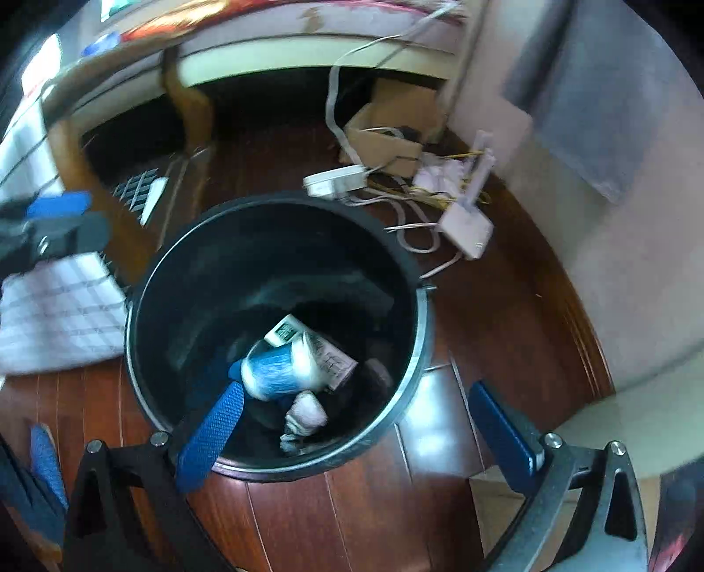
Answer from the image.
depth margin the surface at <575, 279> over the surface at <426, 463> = 3.8 inches.
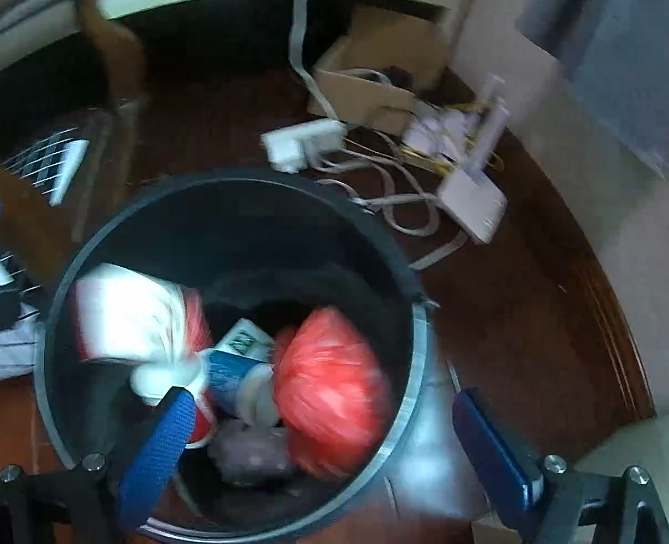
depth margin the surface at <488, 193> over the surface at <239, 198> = 12.4 inches.
